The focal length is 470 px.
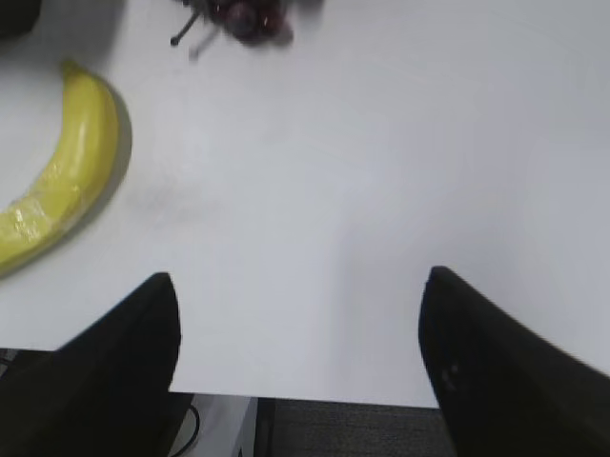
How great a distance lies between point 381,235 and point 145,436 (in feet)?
0.773

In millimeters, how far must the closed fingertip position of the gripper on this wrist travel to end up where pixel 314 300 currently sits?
202

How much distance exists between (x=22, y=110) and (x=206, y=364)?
20.8 centimetres

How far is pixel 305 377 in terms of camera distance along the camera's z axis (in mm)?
324

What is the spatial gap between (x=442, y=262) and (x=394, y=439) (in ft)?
2.911

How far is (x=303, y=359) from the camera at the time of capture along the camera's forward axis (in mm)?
323

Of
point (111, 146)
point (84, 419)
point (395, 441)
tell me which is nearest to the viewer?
point (84, 419)

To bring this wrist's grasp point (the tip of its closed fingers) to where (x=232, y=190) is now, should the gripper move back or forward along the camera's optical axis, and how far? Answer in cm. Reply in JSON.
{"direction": "forward", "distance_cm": 19.2}

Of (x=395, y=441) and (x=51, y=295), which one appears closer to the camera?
(x=51, y=295)

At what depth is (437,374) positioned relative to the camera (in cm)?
11.1

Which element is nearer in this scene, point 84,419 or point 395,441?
point 84,419

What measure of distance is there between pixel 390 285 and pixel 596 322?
143mm

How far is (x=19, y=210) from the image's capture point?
287mm

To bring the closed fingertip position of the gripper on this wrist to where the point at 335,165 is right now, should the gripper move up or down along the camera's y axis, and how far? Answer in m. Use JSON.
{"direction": "up", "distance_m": 0.056}

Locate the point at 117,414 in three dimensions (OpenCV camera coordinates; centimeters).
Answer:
(-3.4, 3.6, 8.4)

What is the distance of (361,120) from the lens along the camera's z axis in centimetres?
30.9

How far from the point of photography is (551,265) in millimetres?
318

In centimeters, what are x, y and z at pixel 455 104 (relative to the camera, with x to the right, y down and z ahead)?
(9.7, -7.0, 30.9)

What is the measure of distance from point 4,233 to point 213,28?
0.596 feet

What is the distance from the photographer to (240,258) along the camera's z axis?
1.041 feet

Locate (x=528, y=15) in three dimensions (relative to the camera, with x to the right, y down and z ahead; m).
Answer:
(0.143, -0.126, 0.304)

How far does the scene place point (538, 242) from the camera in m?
0.317

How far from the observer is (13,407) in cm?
6.6

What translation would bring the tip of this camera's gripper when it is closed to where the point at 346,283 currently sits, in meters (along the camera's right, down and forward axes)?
(0.028, 0.024, 0.198)

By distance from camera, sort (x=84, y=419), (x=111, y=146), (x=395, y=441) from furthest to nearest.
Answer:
(x=395, y=441)
(x=111, y=146)
(x=84, y=419)

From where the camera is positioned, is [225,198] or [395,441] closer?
[225,198]

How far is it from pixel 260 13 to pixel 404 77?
0.100 m
